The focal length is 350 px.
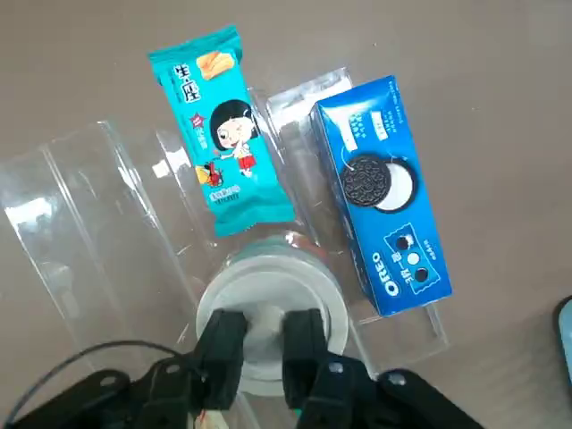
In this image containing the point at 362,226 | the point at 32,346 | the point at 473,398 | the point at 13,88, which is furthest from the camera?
the point at 473,398

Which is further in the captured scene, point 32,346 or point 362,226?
point 32,346

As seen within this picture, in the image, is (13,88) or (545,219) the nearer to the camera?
(13,88)

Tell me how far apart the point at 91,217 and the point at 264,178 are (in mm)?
217

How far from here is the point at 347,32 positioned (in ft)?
1.06

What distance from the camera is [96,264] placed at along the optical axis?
1.125 ft

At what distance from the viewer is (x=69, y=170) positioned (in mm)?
329

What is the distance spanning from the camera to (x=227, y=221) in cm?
22.8

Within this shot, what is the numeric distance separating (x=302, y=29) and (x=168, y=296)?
0.951 ft

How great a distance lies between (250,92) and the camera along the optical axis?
1.069 feet

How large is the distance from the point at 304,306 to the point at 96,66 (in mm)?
301

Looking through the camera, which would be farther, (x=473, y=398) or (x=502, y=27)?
(x=473, y=398)

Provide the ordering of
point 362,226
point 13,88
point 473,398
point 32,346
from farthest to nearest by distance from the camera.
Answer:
point 473,398 > point 32,346 > point 13,88 > point 362,226

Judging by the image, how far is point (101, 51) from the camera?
316mm

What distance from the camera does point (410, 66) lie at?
1.076 ft

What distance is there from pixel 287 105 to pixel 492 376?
36.4 centimetres

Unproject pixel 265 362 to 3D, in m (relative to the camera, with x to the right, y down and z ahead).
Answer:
(-0.011, 0.068, 0.162)

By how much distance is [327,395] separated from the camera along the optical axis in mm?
86

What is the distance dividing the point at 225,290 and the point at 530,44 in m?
0.37

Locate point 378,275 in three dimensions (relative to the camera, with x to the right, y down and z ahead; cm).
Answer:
(7.0, 4.5, 26.9)

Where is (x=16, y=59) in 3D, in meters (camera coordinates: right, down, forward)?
(-0.249, -0.145, 0.314)

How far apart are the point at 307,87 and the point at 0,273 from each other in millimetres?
353

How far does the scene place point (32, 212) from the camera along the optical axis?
33.4 centimetres
